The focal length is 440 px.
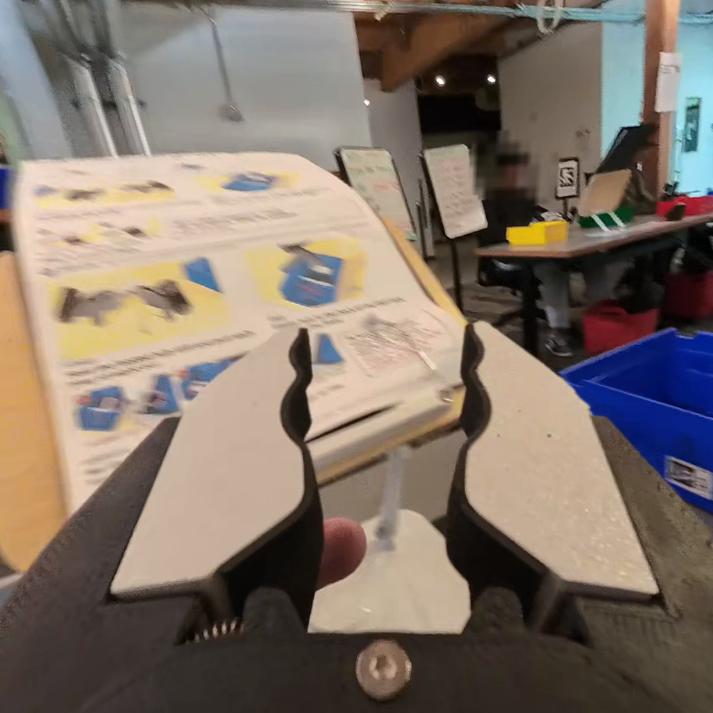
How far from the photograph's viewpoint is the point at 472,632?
2.11 inches

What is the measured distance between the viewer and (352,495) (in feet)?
1.699

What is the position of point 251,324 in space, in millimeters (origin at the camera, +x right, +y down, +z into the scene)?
(-75, -24, 332)

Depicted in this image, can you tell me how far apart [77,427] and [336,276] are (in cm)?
21.1

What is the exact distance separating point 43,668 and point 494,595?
2.21 inches

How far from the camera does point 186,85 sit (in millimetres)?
3949

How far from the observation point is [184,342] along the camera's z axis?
1.023 feet

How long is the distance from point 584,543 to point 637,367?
0.577 metres

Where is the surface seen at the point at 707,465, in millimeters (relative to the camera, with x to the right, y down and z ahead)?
(313, 97, 365)

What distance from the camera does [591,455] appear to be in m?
0.078

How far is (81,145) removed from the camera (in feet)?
12.128

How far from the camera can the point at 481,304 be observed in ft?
14.405

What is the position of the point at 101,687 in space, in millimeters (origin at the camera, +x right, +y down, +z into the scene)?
(-29, 38, 52)

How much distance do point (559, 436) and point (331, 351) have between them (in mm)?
257

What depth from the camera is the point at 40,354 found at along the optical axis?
28.7 centimetres

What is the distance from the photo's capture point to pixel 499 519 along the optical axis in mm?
67
